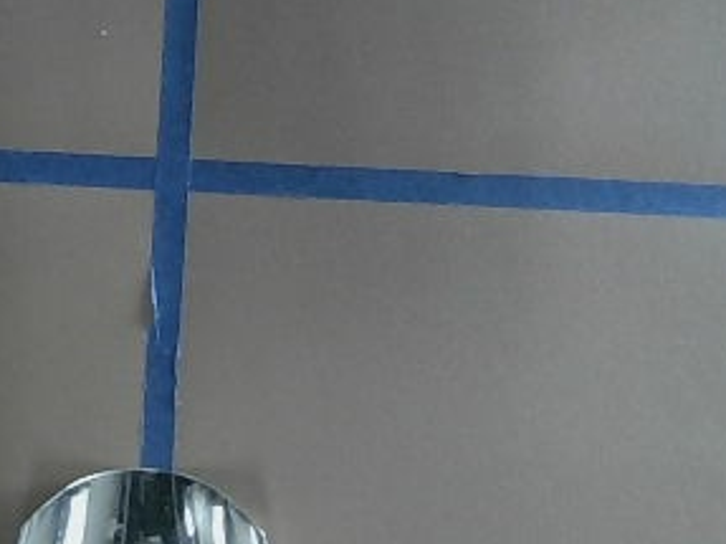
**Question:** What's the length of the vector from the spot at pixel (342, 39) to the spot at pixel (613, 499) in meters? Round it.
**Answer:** roughly 0.16 meters

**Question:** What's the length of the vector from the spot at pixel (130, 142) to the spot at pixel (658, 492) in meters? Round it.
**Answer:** roughly 0.19 meters

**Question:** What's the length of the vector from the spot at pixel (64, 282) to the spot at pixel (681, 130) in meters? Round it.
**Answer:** roughly 0.19 meters

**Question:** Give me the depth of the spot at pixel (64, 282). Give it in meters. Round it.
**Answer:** It's roughly 0.34 meters from the lens.

